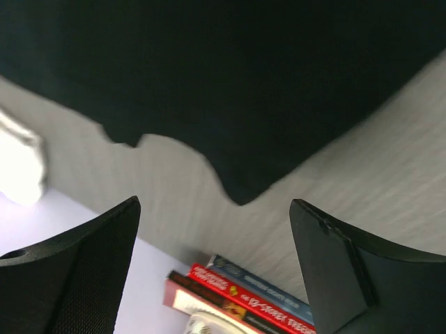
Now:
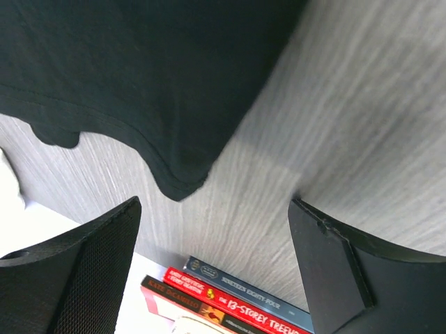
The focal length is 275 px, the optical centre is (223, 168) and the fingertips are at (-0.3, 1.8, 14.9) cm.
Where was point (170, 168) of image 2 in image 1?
[241, 175]
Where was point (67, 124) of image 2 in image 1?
[141, 127]
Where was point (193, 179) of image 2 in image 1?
[260, 187]
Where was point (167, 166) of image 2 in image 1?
[238, 173]
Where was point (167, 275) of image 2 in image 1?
[192, 271]
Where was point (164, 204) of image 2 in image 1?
[206, 204]
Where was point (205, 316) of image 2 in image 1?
[227, 311]
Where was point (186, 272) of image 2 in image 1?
[211, 269]
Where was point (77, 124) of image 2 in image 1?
[150, 128]
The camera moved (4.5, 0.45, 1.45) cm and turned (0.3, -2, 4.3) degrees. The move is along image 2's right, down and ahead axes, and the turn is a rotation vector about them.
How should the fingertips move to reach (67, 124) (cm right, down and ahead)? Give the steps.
Same point in image 1: (141, 127)
Lens distortion: small
Without the rotation = (141, 127) rotated by (-0.3, 2, -4.3) degrees = (149, 135)
Parallax in x = 149 − 67 = 82 px
Pixels from centre = 149 − 223 = -74 px
Depth = (focal length × move right − pixels from centre × move ahead) ÷ parallax = (275 × 4.5 − (-74) × 1.45) ÷ 82 = (1237.5 − (-107.3)) ÷ 82 = 1344.8 ÷ 82 = 16.4 cm
Right of the camera ≈ -9.4 cm
Down from the camera ≈ -2.7 cm
Offset = (right, down, depth) − fingertips = (-9.4, -2.7, 16.4) − (-0.3, 1.8, 14.9) = (-9.1, -4.5, 1.5) cm
Is that point where the fingertips would close? no
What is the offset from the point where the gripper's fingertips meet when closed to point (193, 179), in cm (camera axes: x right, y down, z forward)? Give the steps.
Same point in image 1: (260, 187)
Lens distortion: small
Without the rotation = (260, 187) rotated by (-0.3, 2, -4.3) degrees = (271, 185)
Parallax in x = 271 − 193 = 78 px
Pixels from centre = 271 − 223 = 48 px
Depth = (focal length × move right − pixels from centre × move ahead) ÷ parallax = (275 × 4.5 − 48 × 1.45) ÷ 78 = (1237.5 − 69.6) ÷ 78 = 1167.9 ÷ 78 = 15.0 cm
Right of the camera = (x − centre x) × depth ÷ focal length = (193 − 223) × 15.0 ÷ 275 = -1.6 cm
Down from the camera = (y − centre y) × depth ÷ focal length = (179 − 168) × 15.0 ÷ 275 = 0.6 cm
Offset = (right, down, depth) − fingertips = (-1.6, 0.6, 15.0) − (-0.3, 1.8, 14.9) = (-1.3, -1.2, 0.1) cm
Is that point where the fingertips would close? maybe
